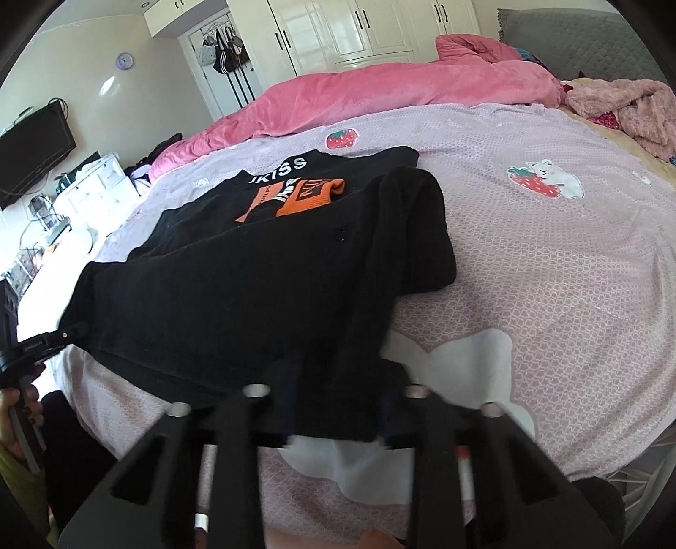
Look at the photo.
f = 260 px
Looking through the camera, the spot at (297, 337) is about 4.6 inches away.
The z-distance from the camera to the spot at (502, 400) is 3.5 inches.
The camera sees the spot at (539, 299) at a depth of 4.3 inches.
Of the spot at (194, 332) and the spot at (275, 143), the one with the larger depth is the spot at (275, 143).
